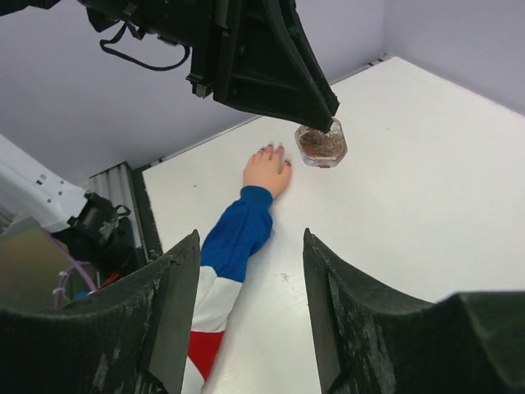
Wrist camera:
distance from fingertips to the sleeve (centimetres)? Leave out the unit.
=> 34.0
